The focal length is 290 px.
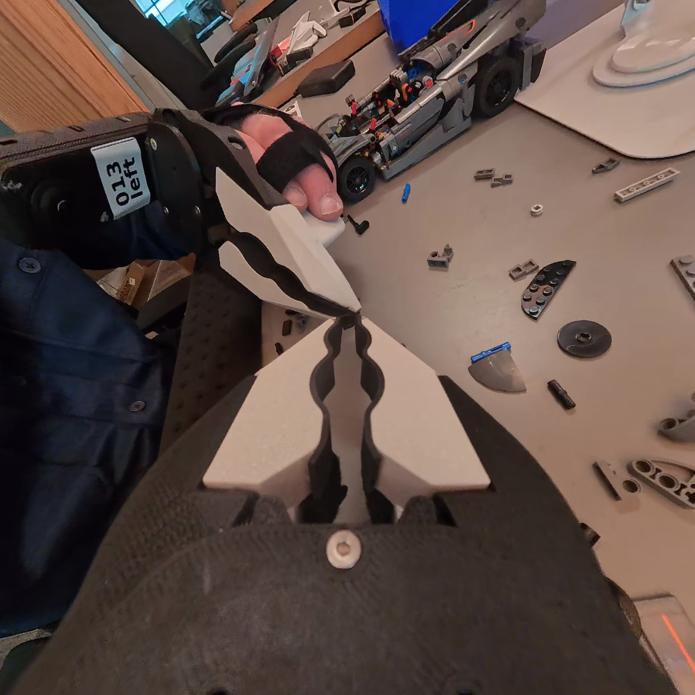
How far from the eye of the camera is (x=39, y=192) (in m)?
0.134

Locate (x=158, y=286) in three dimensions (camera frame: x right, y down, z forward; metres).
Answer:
(-1.506, -0.488, 2.321)

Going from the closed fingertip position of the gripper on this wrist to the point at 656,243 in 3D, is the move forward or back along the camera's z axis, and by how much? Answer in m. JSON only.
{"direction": "forward", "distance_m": 0.023}

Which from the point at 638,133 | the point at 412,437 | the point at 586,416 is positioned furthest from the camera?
the point at 638,133

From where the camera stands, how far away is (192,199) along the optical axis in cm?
17.2

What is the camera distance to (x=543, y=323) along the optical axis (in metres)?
0.181

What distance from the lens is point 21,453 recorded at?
0.799 ft

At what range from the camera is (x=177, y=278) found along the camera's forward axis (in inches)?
86.99

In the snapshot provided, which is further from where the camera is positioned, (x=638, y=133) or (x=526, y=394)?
(x=638, y=133)

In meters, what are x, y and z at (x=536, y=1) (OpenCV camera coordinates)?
(0.165, -0.302, 0.254)

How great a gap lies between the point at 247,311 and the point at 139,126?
0.160m

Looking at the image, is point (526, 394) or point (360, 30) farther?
point (360, 30)

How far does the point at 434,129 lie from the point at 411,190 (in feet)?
0.218

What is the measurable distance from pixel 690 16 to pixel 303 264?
1.324 ft

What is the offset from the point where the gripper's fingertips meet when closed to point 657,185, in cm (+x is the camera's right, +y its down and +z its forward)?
(20.1, -9.1, 3.7)

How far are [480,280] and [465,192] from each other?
0.108 m

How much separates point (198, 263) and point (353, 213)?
0.726 ft

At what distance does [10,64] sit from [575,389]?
899 mm

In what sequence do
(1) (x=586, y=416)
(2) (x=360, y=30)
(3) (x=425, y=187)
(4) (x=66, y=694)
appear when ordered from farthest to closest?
(2) (x=360, y=30), (3) (x=425, y=187), (1) (x=586, y=416), (4) (x=66, y=694)

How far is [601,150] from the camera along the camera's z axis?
226 millimetres

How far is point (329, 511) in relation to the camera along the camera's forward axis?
18.0 cm

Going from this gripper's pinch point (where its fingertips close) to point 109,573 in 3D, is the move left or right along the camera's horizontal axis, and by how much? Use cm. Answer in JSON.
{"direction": "left", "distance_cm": 4.1}

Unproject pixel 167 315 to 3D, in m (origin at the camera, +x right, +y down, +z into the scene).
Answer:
(-0.373, -0.067, 0.604)

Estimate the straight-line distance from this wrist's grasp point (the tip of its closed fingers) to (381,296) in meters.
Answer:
0.106

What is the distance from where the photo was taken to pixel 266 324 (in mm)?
299

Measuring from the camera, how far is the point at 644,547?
0.119m

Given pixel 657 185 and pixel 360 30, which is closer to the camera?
pixel 657 185
